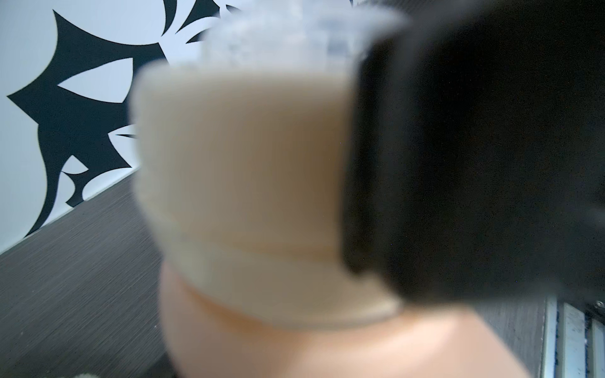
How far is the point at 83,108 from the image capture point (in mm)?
377

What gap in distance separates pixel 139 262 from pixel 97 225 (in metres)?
0.126

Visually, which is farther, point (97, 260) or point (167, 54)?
point (167, 54)

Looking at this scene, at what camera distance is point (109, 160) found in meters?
0.439

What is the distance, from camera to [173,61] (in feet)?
1.488

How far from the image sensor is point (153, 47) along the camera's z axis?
41.7 cm

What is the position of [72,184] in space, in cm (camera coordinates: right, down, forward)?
(-45.8, 0.5, 40.8)

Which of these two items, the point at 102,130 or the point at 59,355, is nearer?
the point at 59,355

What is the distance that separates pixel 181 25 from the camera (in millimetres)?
437

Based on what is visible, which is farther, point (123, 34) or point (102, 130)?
point (102, 130)

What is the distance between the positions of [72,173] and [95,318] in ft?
0.890

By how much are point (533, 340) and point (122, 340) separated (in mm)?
539

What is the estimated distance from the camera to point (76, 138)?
0.386m

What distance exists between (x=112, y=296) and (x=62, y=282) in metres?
0.089

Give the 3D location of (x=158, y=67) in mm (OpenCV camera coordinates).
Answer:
(-312, -223, 438)

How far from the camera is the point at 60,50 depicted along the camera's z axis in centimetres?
32.9

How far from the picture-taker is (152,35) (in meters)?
0.408
